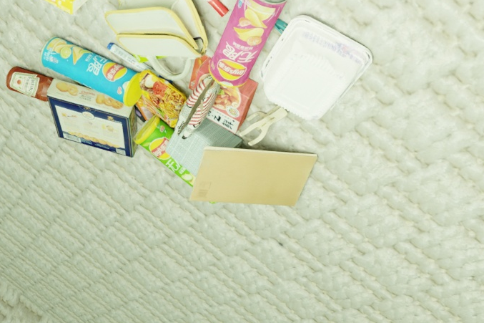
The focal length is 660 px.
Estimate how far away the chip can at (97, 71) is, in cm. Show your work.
Opposite edges: (43, 47), (141, 93)
True size across the line of sight ≈ 21.6 cm
Apparent size = √((141 − 43)² + (93 − 47)²) = 108 px
Distance from the camera = focal length × true size ÷ apparent size = 660 × 21.6 ÷ 108 = 132.0 cm
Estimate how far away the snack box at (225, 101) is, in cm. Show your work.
Opposite edges: (190, 78), (249, 109)
True size across the line of sight ≈ 12.0 cm
Apparent size = √((249 − 190)² + (109 − 78)²) = 67 px
Distance from the camera = focal length × true size ÷ apparent size = 660 × 12.0 ÷ 67 = 118.2 cm
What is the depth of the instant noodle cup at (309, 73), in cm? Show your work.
Opposite edges: (336, 30), (289, 111)
True size across the line of sight ≈ 14.5 cm
Apparent size = √((336 − 289)² + (111 − 30)²) = 94 px
Distance from the camera = focal length × true size ÷ apparent size = 660 × 14.5 ÷ 94 = 101.8 cm
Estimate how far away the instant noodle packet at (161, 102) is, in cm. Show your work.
Opposite edges: (142, 71), (175, 126)
True size across the line of sight ≈ 12.4 cm
Apparent size = √((175 − 142)² + (126 − 71)²) = 64 px
Distance from the camera = focal length × true size ÷ apparent size = 660 × 12.4 ÷ 64 = 127.9 cm
